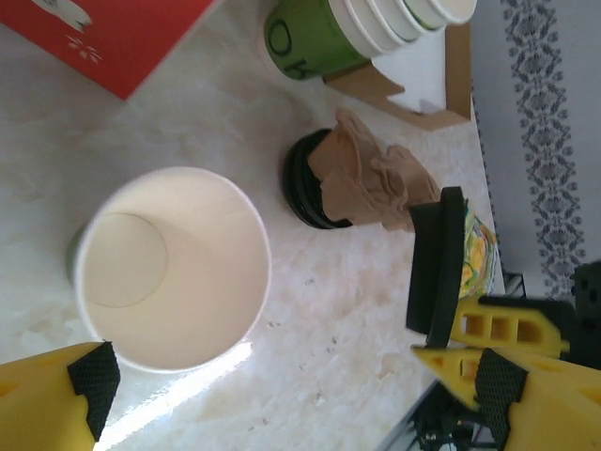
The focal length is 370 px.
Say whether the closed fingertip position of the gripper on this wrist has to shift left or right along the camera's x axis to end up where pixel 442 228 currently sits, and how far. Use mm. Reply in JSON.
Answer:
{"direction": "right", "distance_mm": 70}

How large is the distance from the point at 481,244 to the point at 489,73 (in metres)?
0.33

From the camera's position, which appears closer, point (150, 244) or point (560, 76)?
point (150, 244)

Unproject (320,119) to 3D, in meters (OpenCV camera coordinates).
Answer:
(0.026, -0.109, 0.369)

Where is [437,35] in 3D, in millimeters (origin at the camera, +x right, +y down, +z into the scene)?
(188, -255, 482)

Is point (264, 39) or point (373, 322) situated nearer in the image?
point (264, 39)

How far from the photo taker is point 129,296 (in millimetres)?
244

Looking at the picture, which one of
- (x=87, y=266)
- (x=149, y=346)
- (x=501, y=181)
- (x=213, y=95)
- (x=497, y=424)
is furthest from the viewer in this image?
(x=501, y=181)

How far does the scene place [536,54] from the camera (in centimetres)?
58.8

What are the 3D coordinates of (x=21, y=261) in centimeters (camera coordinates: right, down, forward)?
(-15.6, 1.9, 20.9)

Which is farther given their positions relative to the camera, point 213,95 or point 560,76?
point 560,76

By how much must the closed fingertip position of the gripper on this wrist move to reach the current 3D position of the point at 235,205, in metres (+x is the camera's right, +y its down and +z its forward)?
(-0.030, -0.046, 0.089)

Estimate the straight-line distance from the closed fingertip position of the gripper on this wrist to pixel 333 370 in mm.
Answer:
298

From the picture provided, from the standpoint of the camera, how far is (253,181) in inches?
12.37

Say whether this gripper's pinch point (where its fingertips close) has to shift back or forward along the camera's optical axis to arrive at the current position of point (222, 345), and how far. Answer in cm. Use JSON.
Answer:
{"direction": "forward", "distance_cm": 7.8}

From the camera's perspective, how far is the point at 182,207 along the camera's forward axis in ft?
0.68

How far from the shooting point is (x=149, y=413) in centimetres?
25.2

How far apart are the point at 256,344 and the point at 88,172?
0.18 meters

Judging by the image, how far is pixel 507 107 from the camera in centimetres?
64.1

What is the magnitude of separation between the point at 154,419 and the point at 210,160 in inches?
7.54

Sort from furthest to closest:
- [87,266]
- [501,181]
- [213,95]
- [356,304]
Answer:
[501,181], [356,304], [213,95], [87,266]

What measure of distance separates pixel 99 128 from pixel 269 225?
0.15m

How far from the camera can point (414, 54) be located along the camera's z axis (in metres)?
0.44

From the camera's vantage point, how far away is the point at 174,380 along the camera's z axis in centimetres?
26.4

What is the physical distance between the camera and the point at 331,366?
0.37 meters

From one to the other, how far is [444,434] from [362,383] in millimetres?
165

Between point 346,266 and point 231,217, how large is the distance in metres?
0.22
